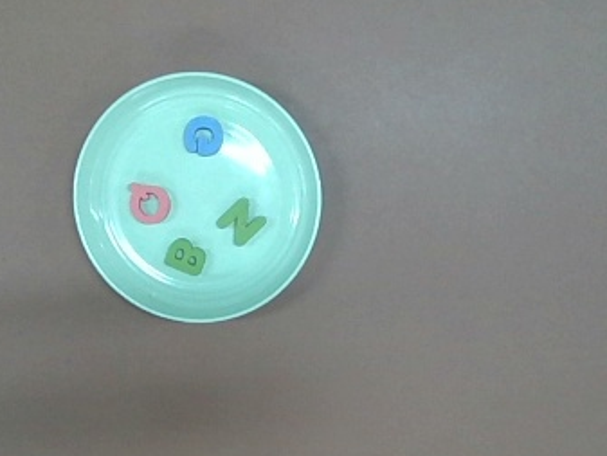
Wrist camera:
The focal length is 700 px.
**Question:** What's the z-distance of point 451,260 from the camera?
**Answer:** Looks like 59.3 cm.

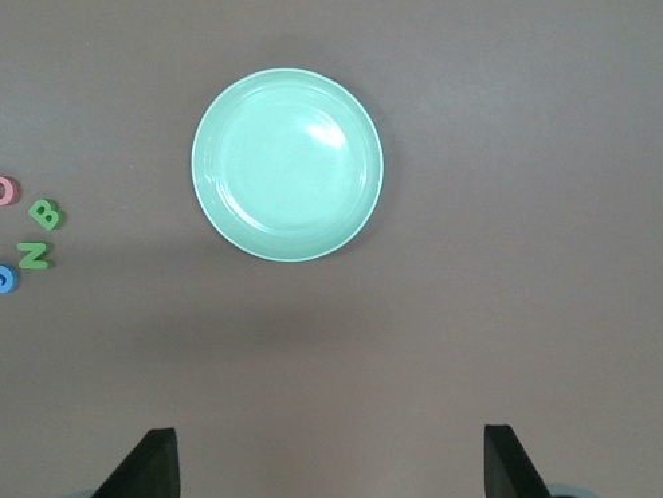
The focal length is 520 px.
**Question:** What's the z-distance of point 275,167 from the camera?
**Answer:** Looks like 56.2 cm.

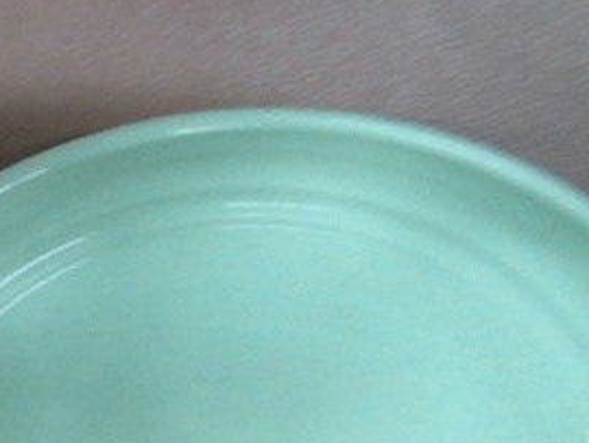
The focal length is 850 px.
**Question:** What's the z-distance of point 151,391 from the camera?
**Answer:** Looks like 16.3 cm.

